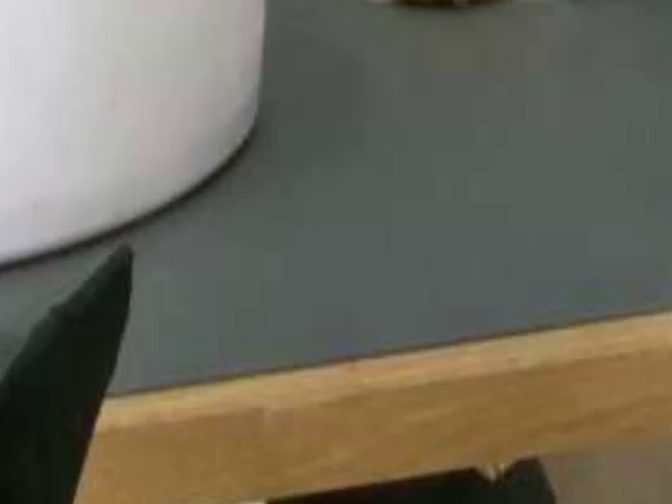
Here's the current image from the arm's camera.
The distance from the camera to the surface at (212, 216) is twenty-five centimetres.
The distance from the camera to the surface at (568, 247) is twenty-two centimetres.
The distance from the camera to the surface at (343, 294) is twenty-one centimetres.
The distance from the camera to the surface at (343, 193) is twenty-six centimetres.
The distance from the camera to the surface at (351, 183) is twenty-six centimetres.
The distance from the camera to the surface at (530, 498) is one hundred twenty-six centimetres.
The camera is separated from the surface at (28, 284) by twenty-two centimetres.
